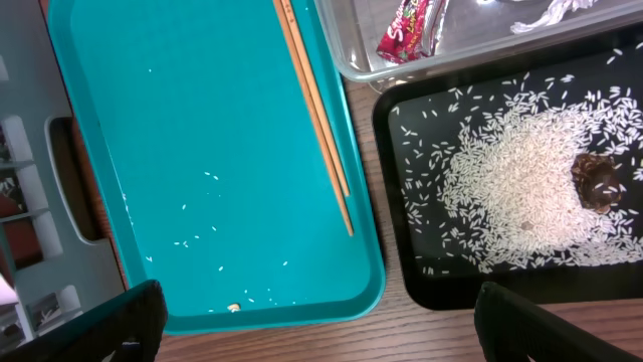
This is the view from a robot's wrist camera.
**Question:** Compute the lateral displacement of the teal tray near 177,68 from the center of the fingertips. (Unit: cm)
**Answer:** Should be 14.9cm to the left.

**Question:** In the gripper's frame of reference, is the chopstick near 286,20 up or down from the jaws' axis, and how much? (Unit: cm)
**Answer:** It's 8.0cm up.

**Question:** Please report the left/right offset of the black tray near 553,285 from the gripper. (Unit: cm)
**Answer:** My estimate is 19.3cm to the right.

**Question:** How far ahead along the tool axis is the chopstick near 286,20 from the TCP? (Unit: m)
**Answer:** 0.259m or so.

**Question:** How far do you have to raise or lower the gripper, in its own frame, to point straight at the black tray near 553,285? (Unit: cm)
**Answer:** Move 11.9cm down.

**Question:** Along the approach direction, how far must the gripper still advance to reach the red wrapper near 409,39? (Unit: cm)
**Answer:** Approx. 21.3cm.

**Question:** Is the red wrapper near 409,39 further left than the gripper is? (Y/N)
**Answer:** N

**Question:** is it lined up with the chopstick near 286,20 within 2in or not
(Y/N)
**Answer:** N

